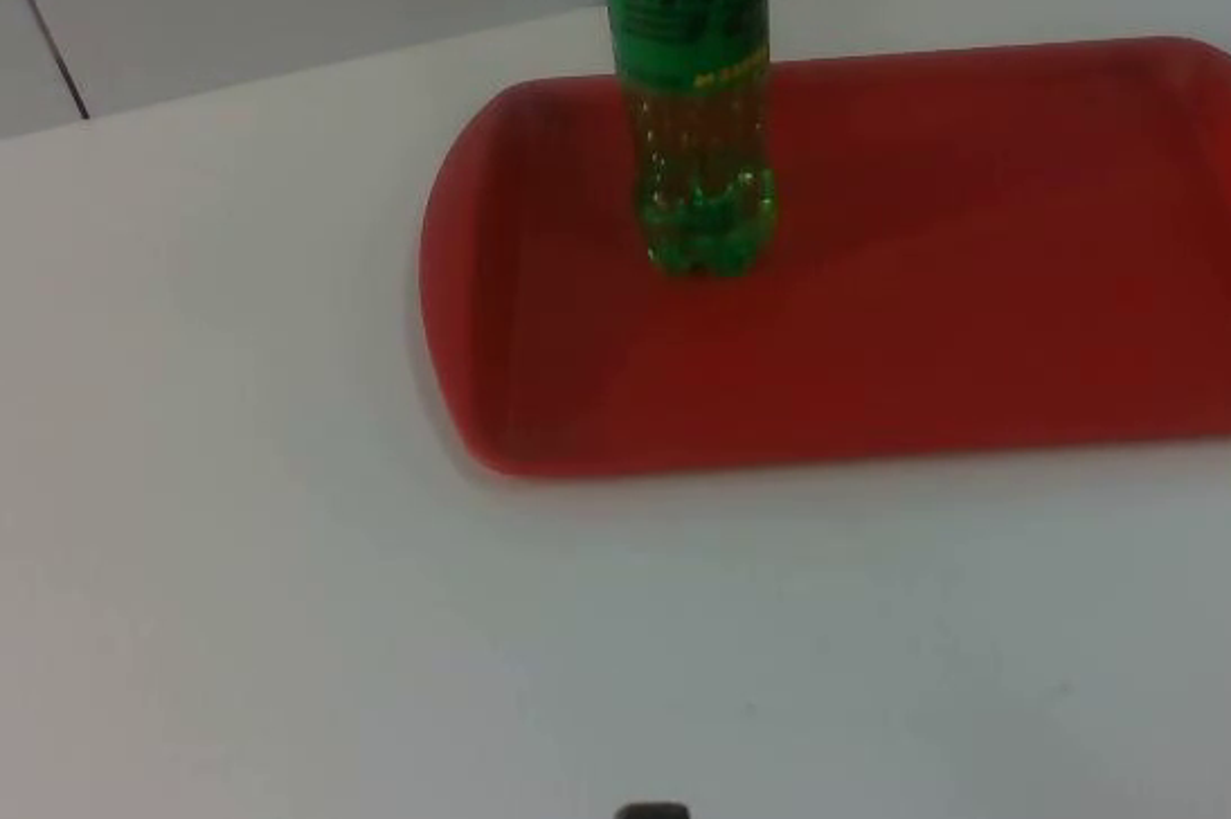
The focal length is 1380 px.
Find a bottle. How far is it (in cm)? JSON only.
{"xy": [687, 10], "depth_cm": 49.1}
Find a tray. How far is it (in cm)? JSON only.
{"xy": [1072, 244], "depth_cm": 59.2}
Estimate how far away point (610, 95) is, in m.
0.669
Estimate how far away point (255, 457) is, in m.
0.538
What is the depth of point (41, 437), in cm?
55.0
